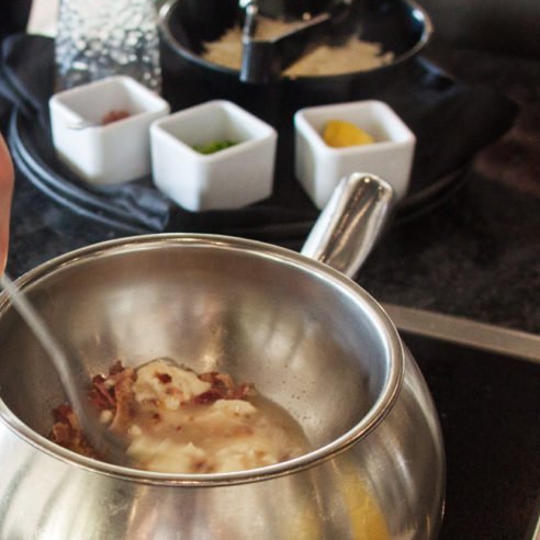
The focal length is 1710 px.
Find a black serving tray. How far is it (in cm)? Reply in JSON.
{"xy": [289, 206], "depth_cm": 98.6}
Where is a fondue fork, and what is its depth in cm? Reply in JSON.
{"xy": [63, 368], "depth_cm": 71.5}
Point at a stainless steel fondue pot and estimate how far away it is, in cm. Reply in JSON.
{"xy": [192, 531], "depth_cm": 59.7}
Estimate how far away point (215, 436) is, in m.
0.724
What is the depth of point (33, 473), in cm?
61.4
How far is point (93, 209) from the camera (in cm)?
99.9
